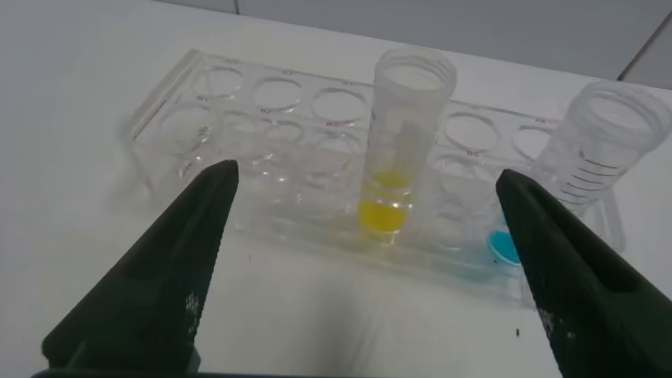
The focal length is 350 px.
Estimate how far from the lens the point at (566,164) is. Tell me briefly.
=> It's roughly 14.4 centimetres from the lens.
Camera-wise, the point at (620,213) or the point at (139,71), which is closer? Tell me briefly.
=> Should be the point at (620,213).
Could you tell me how far apart the point at (139,71) and the point at (655,250) really are? Tell me briefly.
=> Approximately 43.2 centimetres.
State how much farther from the camera the point at (373,110) is than the point at (202,282). Tell me briefly.
=> The point at (373,110) is 5.9 centimetres farther back.
Check: the point at (668,235) nearer than 10 centimetres to camera? Answer yes or no.
=> no
Report the depth value at the point at (655,250). Tell me briefly.
=> Its depth is about 23.6 centimetres.
For the log: distance between the point at (668,235) and the point at (373,110)? Tell me briefly.
=> Somewhere around 24.7 centimetres.
